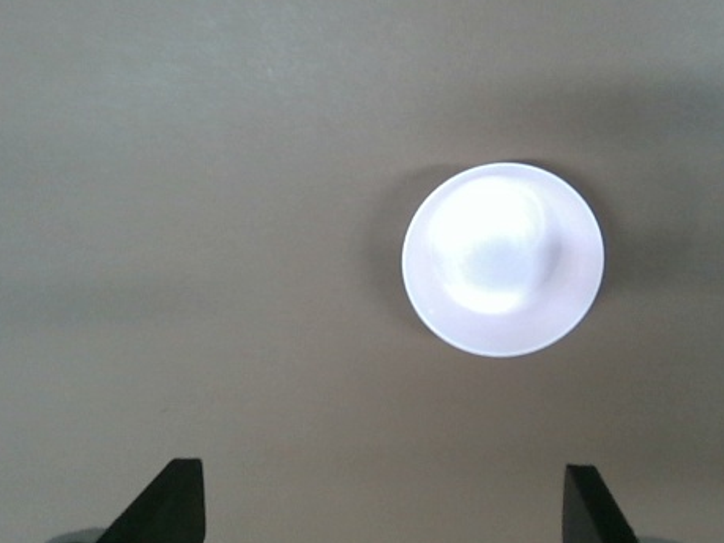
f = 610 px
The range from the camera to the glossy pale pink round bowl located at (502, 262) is fifteen inches.
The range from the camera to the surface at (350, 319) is sixteen inches.
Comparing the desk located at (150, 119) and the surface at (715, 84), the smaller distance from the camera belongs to the surface at (715, 84).
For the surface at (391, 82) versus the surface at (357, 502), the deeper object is the surface at (357, 502).
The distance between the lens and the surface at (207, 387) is eighteen inches.
